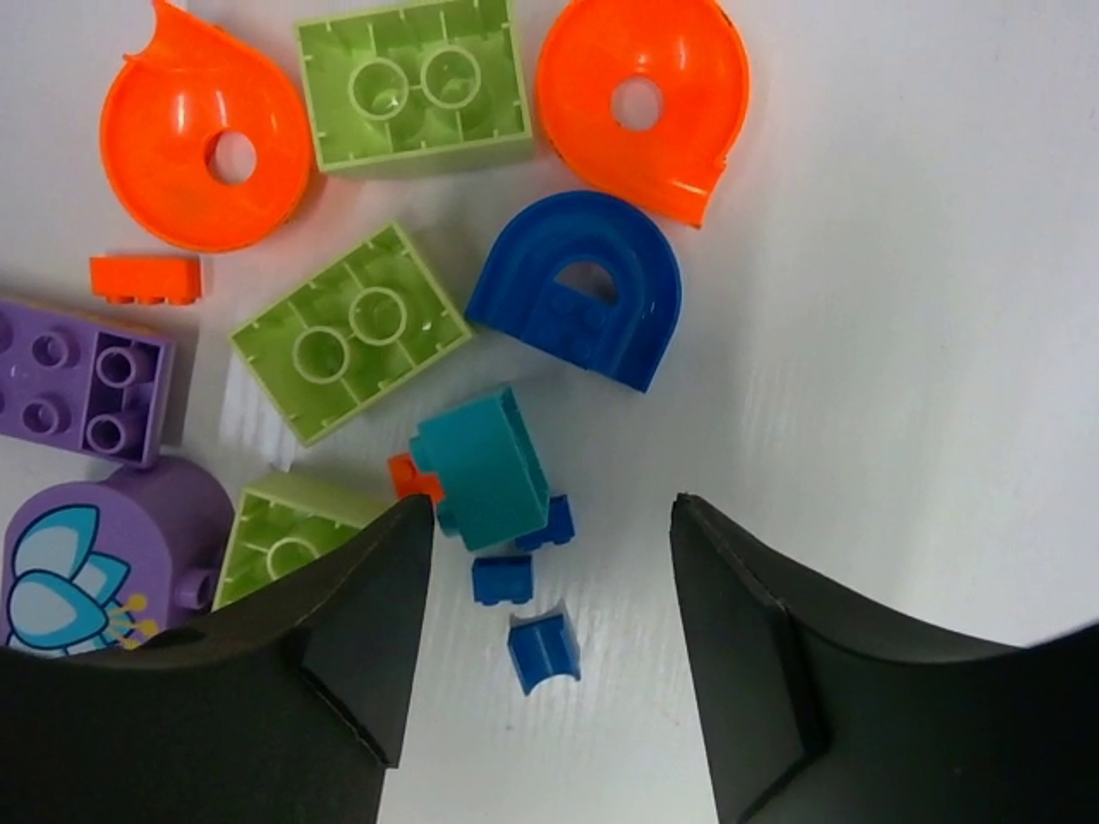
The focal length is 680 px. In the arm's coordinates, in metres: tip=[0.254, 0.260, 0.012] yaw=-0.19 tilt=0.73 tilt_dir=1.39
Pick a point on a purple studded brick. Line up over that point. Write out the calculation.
Purple studded brick: pixel (86, 387)
Going straight down, the gripper lands at: (549, 516)
Error right in the image ≈ -0.107 m
Error up in the image ≈ 0.029 m
Image right, in the arm's axes = (cos(yaw), sin(yaw)) = (cos(-0.19), sin(-0.19)) = (0.982, -0.189)
Image up, in the arm's axes = (-sin(yaw), cos(yaw)) = (0.189, 0.982)
Move = error right · image right + error up · image up = -0.107 · (0.982, -0.189) + 0.029 · (0.189, 0.982) = (-0.100, 0.049) m
New position = tip + move = (0.254, 0.260) + (-0.100, 0.049) = (0.154, 0.309) m
Length of the move = √((-0.100)² + 0.049²) = 0.111 m
Lined up already (within 0.02 m)? 0.111 ≥ 0.02, so no
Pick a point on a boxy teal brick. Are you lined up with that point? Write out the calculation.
Boxy teal brick: pixel (481, 467)
Going straight down, the gripper lands at: (549, 516)
Error right in the image ≈ -0.014 m
Error up in the image ≈ 0.011 m
Image right, in the arm's axes = (cos(yaw), sin(yaw)) = (cos(-0.19), sin(-0.19)) = (0.982, -0.189)
Image up, in the arm's axes = (-sin(yaw), cos(yaw)) = (0.189, 0.982)
Move = error right · image right + error up · image up = -0.014 · (0.982, -0.189) + 0.011 · (0.189, 0.982) = (-0.012, 0.013) m
New position = tip + move = (0.254, 0.260) + (-0.012, 0.013) = (0.242, 0.273) m
Length of the move = √((-0.012)² + 0.013²) = 0.018 m
Lined up (within 0.02 m)? 0.018 < 0.02, so yes
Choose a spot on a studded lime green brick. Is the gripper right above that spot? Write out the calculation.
Studded lime green brick: pixel (412, 78)
Going straight down, the gripper lands at: (549, 516)
Error right in the image ≈ -0.029 m
Error up in the image ≈ 0.097 m
Image right, in the arm's axes = (cos(yaw), sin(yaw)) = (cos(-0.19), sin(-0.19)) = (0.982, -0.189)
Image up, in the arm's axes = (-sin(yaw), cos(yaw)) = (0.189, 0.982)
Move = error right · image right + error up · image up = -0.029 · (0.982, -0.189) + 0.097 · (0.189, 0.982) = (-0.010, 0.101) m
New position = tip + move = (0.254, 0.260) + (-0.010, 0.101) = (0.244, 0.361) m
Length of the move = √((-0.010)² + 0.101²) = 0.101 m
Lined up (within 0.02 m)? 0.101 ≥ 0.02, so no
